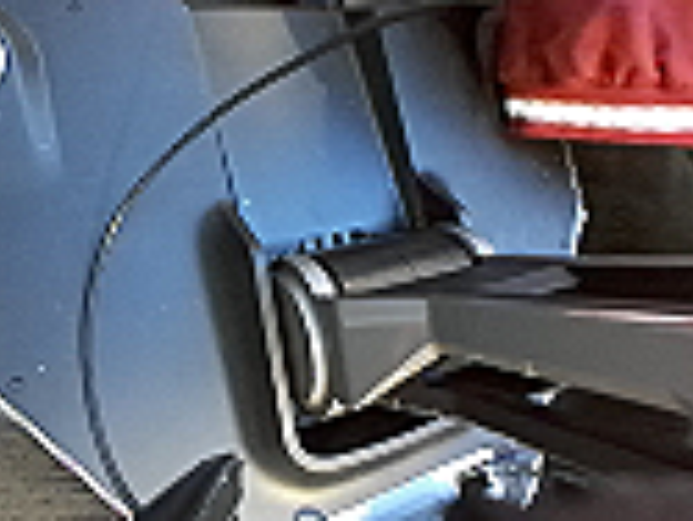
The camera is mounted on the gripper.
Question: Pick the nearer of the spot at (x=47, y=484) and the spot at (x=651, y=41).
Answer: When the spot at (x=47, y=484) and the spot at (x=651, y=41) are compared by distance to the camera, the closer is the spot at (x=651, y=41).

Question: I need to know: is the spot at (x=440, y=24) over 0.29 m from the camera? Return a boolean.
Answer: true

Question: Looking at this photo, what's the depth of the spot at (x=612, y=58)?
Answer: The distance between the lens and the spot at (x=612, y=58) is 0.442 m.

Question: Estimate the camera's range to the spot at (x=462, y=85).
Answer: From the viewpoint of this photo, the spot at (x=462, y=85) is 0.496 m away.

